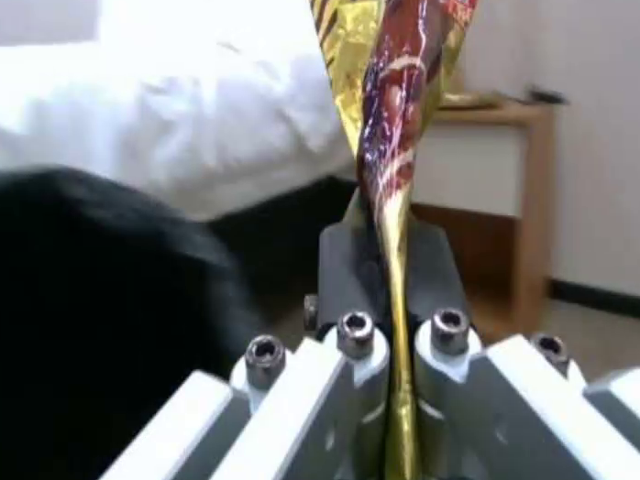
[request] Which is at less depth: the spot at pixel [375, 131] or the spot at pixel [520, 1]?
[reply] The spot at pixel [375, 131] is in front.
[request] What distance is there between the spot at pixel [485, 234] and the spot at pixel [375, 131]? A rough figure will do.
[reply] Around 46 in.
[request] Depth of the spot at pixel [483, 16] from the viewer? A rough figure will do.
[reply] Roughly 49 in.
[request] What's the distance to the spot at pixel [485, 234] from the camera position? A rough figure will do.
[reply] Close to 47 in.
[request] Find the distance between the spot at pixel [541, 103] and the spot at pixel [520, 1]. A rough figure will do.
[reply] About 11 in apart.
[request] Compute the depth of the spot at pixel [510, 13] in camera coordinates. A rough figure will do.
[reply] 47 in.
